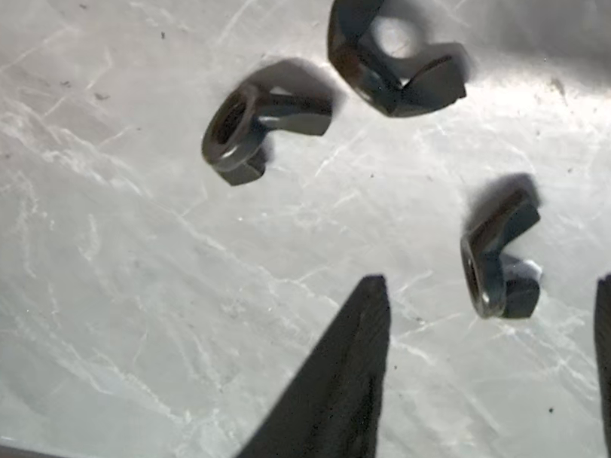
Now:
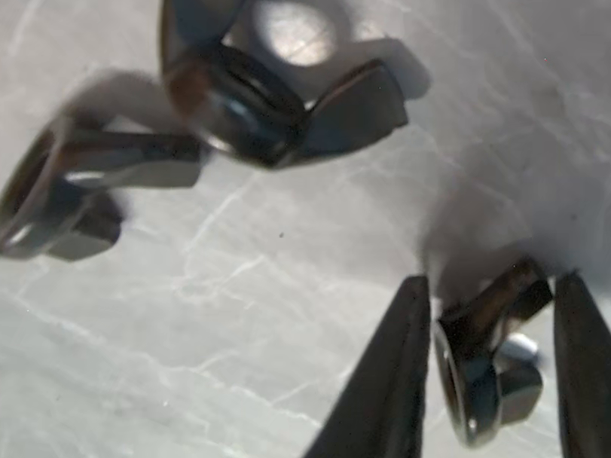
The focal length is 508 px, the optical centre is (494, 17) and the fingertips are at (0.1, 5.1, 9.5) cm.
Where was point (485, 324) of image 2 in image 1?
[491, 234]
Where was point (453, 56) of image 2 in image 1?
[494, 55]
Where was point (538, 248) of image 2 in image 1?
[545, 192]
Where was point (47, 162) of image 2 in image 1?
[246, 109]
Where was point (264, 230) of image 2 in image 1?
[361, 172]
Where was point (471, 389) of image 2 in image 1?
[486, 278]
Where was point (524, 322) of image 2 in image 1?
[517, 236]
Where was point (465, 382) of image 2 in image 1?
[482, 273]
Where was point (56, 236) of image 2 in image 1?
[241, 160]
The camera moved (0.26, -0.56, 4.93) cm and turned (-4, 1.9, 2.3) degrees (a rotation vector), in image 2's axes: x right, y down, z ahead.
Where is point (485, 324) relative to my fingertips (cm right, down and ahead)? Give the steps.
Match in image 1: (491, 234)
Lens distortion: small
With the camera's turn undone = (491, 234) rotated by (4, -1.9, -2.3) degrees = (482, 194)
Disparity in y = 194 - 324 = -130 px
Pixels from centre = 194 - 17 = 177 px
Depth = (focal length * move down - pixels from centre * move ahead) / disparity = (508 * (-0.56) - 177 * 4.93) / (-130) = (-284.48 - 872.61) / (-130) = -1157.09 / (-130) = 8.9 cm
Right of the camera: about -0.1 cm
Down from the camera: about 5.0 cm
Offset = (right, down, depth) - fingertips = (-0.1, 5.0, 8.9) - (0.1, 5.1, 9.5) = (-0.2, -0.1, -0.6) cm
Between the fingers? yes
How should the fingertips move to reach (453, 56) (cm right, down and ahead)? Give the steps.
Match in image 1: (494, 55)
Lens distortion: small
With the camera's turn undone = (494, 55) rotated by (4, -1.9, -2.3) degrees = (478, 20)
Disparity in y = 20 - 56 = -36 px
Pixels from centre = 20 - 17 = 3 px
Depth = (focal length * move down - pixels from centre * move ahead) / disparity = (508 * (-0.56) - 3 * 4.93) / (-36) = (-284.48 - 14.79) / (-36) = -299.27 / (-36) = 8.3 cm
Right of the camera = (x - centre x) * depth / focal length = (453 - 494) * 8.3 / 508 = -0.7 cm
Down from the camera = (y - centre y) * depth / focal length = (56 - 17) * 8.3 / 508 = 0.6 cm
Offset = (right, down, depth) - fingertips = (-0.7, 0.6, 8.3) - (0.1, 5.1, 9.5) = (-0.8, -4.5, -1.2) cm
Between the fingers? no
